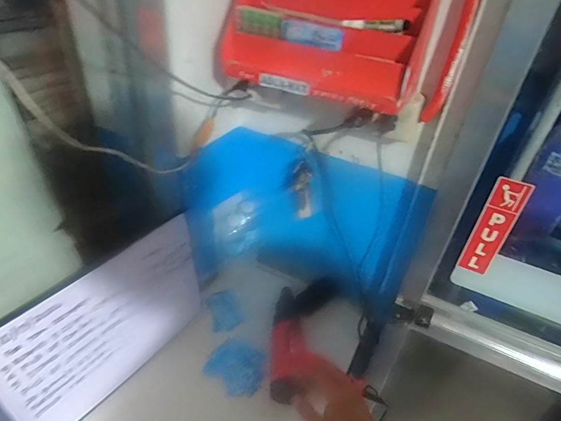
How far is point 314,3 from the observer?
62.4 centimetres

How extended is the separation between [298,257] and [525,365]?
500 mm

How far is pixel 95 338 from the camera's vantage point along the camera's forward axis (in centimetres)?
64.5

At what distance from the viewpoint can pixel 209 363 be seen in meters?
0.778

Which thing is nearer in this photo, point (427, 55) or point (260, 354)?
point (427, 55)

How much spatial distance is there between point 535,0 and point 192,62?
1.953ft

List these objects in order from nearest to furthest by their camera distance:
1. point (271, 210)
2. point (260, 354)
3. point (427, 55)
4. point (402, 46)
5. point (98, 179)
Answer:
point (402, 46) < point (427, 55) < point (98, 179) < point (260, 354) < point (271, 210)

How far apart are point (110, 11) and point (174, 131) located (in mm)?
208

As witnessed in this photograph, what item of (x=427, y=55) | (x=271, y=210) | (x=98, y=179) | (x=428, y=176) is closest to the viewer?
(x=427, y=55)

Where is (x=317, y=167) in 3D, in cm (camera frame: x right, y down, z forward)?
(7.9, -9.1, 79.6)

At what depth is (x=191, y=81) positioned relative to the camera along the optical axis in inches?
25.17

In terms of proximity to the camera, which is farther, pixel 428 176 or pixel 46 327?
pixel 428 176

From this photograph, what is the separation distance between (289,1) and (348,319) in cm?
68.4

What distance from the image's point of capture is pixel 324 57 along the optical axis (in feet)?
1.873

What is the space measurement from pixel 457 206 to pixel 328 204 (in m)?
0.270

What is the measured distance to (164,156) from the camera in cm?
70.1

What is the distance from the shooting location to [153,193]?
0.718 meters

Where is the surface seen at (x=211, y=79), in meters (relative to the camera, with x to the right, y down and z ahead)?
(-0.127, -0.241, 0.684)

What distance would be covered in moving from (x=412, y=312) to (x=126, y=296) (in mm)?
573

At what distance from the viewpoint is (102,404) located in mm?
712

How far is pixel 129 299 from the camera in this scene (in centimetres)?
68.3

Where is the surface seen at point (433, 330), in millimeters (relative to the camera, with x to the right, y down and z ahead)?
(306, 241, 749)

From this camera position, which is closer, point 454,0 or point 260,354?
point 454,0
